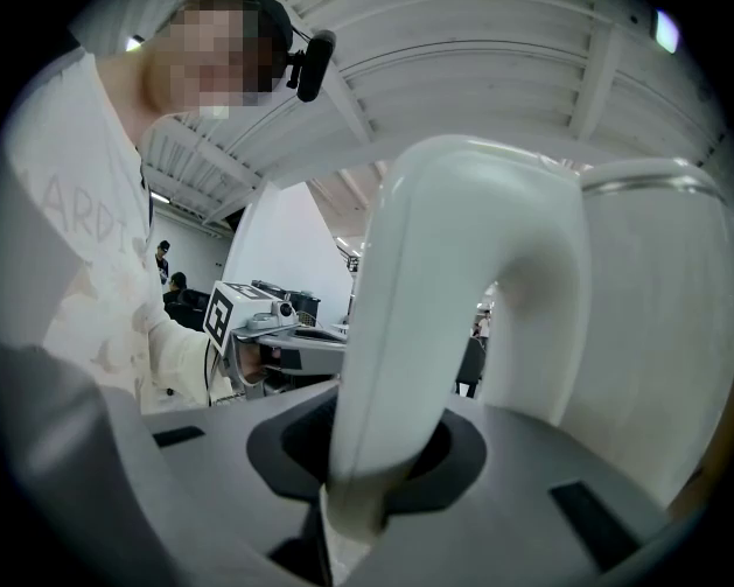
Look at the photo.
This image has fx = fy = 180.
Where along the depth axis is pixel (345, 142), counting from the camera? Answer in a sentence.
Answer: Pixel (345, 142) lies at roughly 1519 millimetres from the camera.
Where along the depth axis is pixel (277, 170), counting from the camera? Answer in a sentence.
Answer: Pixel (277, 170) lies at roughly 2021 millimetres from the camera.
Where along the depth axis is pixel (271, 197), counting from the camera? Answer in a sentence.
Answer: Pixel (271, 197) lies at roughly 2126 millimetres from the camera.
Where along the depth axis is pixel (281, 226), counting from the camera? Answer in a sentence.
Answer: Pixel (281, 226) lies at roughly 2970 millimetres from the camera.
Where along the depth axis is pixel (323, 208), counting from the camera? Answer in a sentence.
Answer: Pixel (323, 208) lies at roughly 7756 millimetres from the camera.
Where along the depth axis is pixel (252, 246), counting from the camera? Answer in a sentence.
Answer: Pixel (252, 246) lies at roughly 2053 millimetres from the camera.
